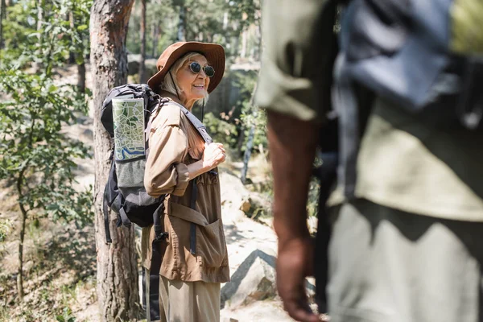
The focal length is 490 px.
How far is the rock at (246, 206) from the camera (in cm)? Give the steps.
Edge pixels: (245, 198), (245, 213)
Physical span ≈ 28.4 cm
Apparent span = 213 − 198 = 15 px
Distance from the camera = focal length × physical span / apparent span = 490 × 28.4 / 15 = 927.7 cm
